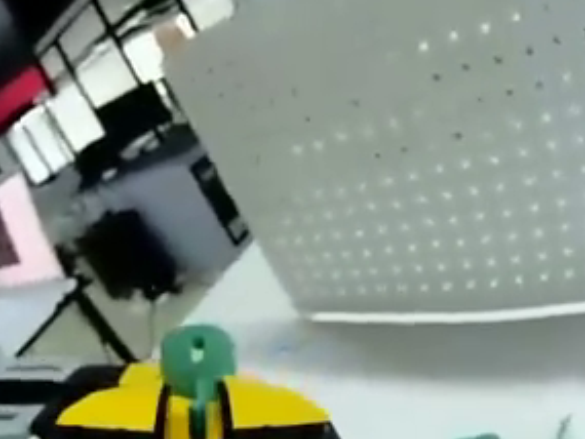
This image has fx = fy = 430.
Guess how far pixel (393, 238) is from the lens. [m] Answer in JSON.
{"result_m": 0.427}
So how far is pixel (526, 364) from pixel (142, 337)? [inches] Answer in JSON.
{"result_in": 91.0}
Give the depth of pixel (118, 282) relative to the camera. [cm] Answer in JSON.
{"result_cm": 265.2}
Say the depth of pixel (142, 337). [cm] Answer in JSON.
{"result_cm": 232.9}
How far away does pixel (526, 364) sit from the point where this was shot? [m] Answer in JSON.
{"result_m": 0.350}
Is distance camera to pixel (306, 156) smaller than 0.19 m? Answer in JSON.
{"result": false}
